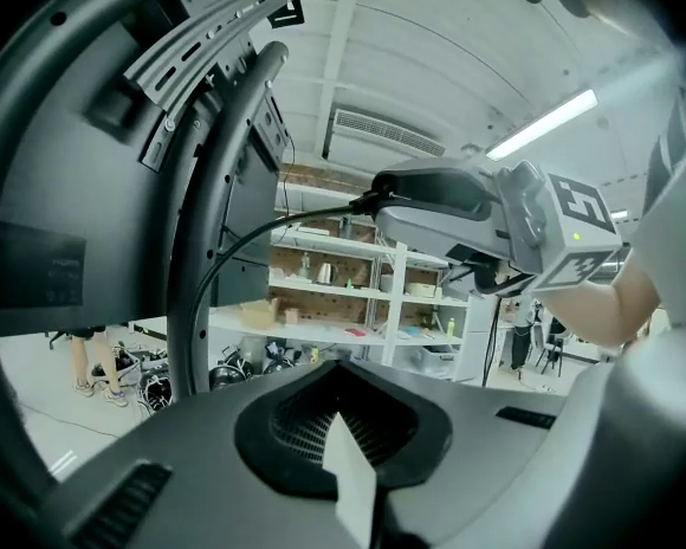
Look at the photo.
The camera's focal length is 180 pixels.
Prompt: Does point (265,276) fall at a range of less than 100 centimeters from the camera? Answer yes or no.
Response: yes

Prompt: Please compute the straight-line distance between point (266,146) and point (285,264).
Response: approx. 193 centimeters

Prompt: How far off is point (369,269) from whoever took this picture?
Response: approx. 240 centimeters

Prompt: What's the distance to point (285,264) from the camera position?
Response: approx. 217 centimeters

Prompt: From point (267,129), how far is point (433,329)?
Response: approx. 274 centimeters

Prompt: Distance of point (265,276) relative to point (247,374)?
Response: approx. 125 centimeters

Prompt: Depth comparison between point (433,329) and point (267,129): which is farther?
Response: point (433,329)

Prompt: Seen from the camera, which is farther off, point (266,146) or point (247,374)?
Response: point (247,374)

